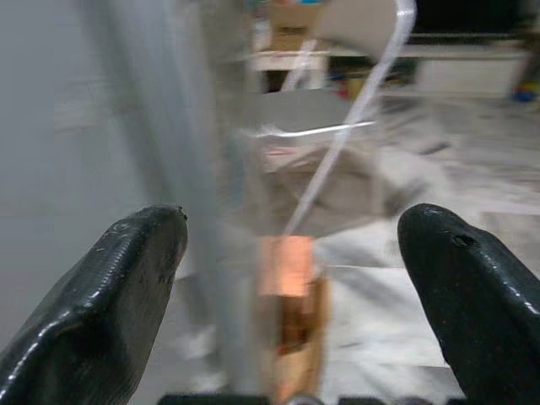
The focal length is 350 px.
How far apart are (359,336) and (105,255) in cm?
96.9

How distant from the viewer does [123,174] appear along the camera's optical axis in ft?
0.728

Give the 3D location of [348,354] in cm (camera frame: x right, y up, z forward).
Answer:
(19.9, -39.7, 89.0)

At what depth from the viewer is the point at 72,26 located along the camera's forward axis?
0.167 metres

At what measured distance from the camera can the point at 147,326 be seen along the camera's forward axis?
0.077m

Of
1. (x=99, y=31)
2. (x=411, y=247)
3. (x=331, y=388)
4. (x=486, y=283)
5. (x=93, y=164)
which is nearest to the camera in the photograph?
(x=486, y=283)

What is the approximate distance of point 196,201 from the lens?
0.782ft

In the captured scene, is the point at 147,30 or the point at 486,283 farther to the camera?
the point at 147,30

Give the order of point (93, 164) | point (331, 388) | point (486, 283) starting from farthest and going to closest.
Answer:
point (331, 388) > point (93, 164) > point (486, 283)

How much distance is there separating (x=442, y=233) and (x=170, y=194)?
189 mm

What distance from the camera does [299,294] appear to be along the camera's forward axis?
811 mm

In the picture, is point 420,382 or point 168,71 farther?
point 420,382

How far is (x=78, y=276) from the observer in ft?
0.207

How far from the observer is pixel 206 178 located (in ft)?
0.757

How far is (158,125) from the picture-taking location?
0.662 ft

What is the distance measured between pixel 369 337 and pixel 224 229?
2.634 ft

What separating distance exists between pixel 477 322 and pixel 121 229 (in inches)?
3.00

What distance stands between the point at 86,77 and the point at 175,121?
0.050 meters

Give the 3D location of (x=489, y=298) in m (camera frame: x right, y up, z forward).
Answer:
(0.041, -0.018, 0.064)

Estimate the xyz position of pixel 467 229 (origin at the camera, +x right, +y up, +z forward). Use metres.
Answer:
(0.044, -0.006, 0.077)

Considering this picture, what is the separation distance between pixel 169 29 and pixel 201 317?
248 mm

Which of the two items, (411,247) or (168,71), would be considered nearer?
(411,247)

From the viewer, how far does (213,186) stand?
0.237 m
